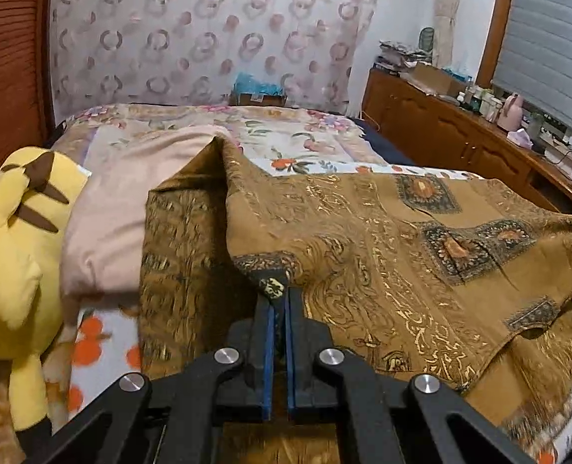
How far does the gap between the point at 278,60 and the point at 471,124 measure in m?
1.237

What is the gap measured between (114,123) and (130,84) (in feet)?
2.800

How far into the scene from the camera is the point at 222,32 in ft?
5.107

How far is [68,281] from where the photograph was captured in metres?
0.176

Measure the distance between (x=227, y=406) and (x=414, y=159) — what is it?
191.2cm

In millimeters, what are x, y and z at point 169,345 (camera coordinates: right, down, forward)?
(-72, 71, 173)

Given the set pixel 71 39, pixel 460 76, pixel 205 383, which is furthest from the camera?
pixel 460 76

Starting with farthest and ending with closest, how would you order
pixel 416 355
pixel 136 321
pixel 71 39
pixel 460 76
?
1. pixel 460 76
2. pixel 71 39
3. pixel 136 321
4. pixel 416 355

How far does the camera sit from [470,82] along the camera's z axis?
1.546 metres

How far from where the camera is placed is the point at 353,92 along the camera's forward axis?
205.5cm

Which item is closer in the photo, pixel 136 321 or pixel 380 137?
pixel 136 321

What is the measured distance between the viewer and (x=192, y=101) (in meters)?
1.773

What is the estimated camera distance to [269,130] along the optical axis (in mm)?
1145

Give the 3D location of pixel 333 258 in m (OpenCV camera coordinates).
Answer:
(0.023, 0.013, 0.147)

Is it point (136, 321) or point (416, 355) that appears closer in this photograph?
point (416, 355)

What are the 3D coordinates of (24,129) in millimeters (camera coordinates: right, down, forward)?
(-841, -323, 678)

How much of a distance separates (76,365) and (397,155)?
131.4cm

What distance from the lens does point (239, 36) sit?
1602mm

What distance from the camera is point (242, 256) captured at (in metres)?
0.131

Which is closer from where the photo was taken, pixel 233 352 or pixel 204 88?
pixel 233 352

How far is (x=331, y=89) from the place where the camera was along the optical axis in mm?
1982

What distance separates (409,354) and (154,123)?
1165 millimetres

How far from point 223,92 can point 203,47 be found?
1.092 feet
